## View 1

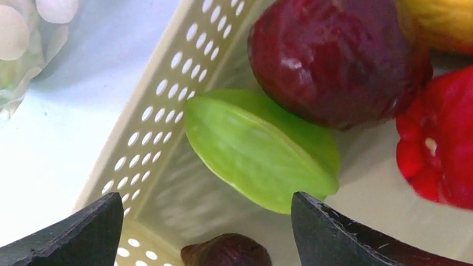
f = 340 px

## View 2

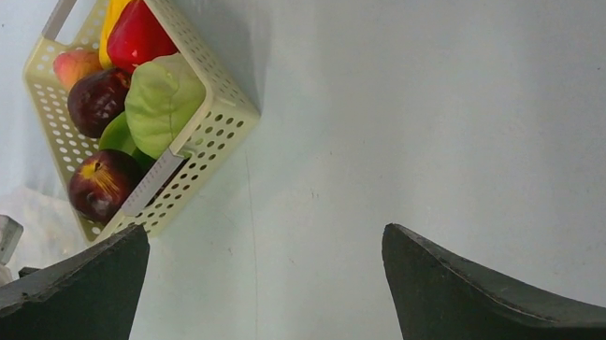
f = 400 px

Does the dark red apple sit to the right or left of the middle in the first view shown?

right

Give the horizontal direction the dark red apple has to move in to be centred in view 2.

right

